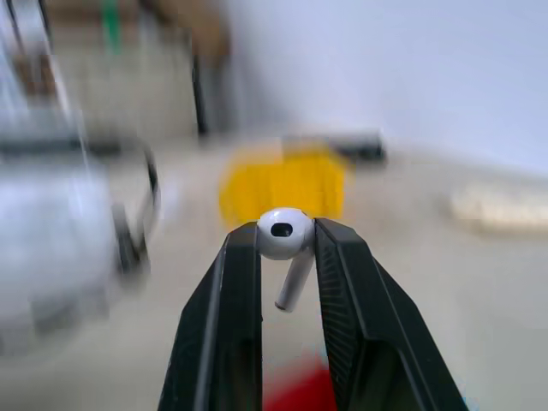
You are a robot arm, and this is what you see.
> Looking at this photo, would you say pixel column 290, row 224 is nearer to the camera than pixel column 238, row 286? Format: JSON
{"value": false}
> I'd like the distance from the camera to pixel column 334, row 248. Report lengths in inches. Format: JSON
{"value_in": 3.0}
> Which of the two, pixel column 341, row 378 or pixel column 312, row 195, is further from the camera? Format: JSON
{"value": "pixel column 312, row 195"}
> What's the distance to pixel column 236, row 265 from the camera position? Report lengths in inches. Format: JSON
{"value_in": 2.8}
